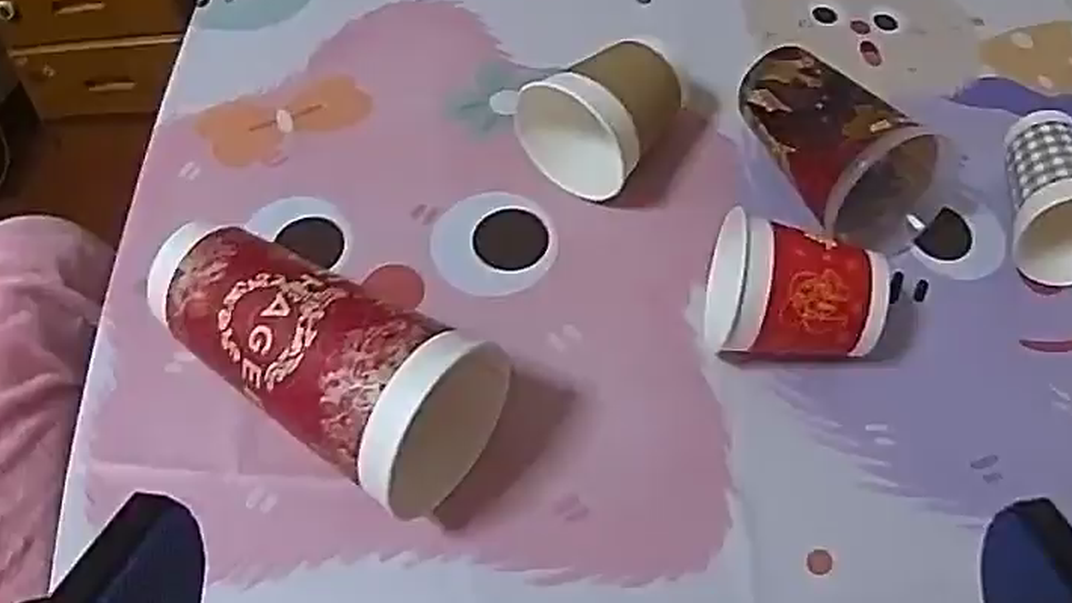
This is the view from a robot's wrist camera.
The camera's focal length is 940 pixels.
Query: Measuring each object's horizontal distance from the right edge of the image, which is closer, the short red cup at (784, 290) or the tall red cup at (390, 393)?
a. the tall red cup b. the short red cup
Result: b
Query: A curtain is raised over the photo from its bottom edge. Which of the tall red cup at (390, 393) or the short red cup at (784, 290) gets covered first?
a. the short red cup b. the tall red cup
Result: b
Query: After a 90-degree counterclockwise rotation of the image, is the short red cup at (784, 290) positioned above or below the tall red cup at (390, 393)?
a. below b. above
Result: b
